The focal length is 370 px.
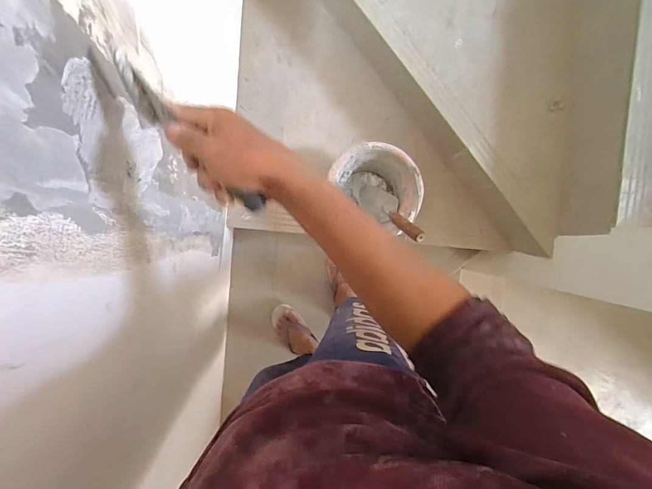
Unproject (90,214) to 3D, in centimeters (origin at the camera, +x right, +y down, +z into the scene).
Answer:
(-24.2, -3.1, 38.0)

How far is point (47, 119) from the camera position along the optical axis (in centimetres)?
30.6

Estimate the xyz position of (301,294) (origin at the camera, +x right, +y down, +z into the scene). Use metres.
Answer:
(-0.083, 0.170, 1.248)

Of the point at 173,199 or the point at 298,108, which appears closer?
the point at 173,199

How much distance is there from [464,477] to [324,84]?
3.318 ft

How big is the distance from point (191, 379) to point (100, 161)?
2.070 feet

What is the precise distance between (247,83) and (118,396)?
87.0 centimetres

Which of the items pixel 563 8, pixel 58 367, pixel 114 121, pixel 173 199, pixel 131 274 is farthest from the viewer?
pixel 563 8

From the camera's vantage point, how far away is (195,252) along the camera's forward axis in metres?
0.784

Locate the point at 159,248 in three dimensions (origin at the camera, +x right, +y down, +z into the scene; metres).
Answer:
(-0.261, 0.006, 0.580)

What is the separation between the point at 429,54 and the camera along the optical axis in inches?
34.68

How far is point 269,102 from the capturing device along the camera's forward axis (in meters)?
1.051

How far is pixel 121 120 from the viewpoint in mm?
423

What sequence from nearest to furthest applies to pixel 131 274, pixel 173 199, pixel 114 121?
pixel 114 121, pixel 131 274, pixel 173 199

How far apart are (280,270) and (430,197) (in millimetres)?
541

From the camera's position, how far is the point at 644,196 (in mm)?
711

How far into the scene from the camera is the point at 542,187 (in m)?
0.922

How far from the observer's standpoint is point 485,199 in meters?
0.981

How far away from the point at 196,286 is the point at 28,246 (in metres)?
0.528

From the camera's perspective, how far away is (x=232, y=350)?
1.286 meters

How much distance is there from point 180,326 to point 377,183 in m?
0.656

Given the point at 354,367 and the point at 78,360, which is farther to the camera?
the point at 354,367
